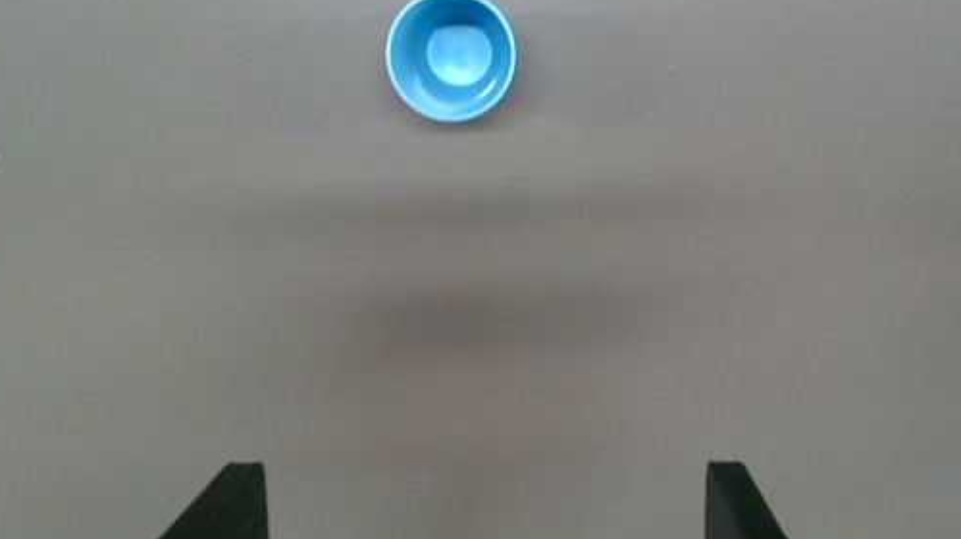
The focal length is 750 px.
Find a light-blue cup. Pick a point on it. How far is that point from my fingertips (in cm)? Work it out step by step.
Where the fingertips would meet: at (488, 479), depth: about 16.4 cm
Light-blue cup: at (449, 54), depth: about 52.3 cm
Ahead = object depth - fingertip depth = 52.3 - 16.4 = 35.9 cm
Right of the fingertips: about -5.0 cm
Down from the fingertips: about -16.2 cm
Total distance = sqrt(ahead^2 + right^2 + down^2) = sqrt(35.9^2 + (-5.0)^2 + (-16.2)^2) = 39.7 cm
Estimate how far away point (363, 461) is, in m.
0.610
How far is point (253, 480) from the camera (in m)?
0.144
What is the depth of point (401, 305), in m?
0.591
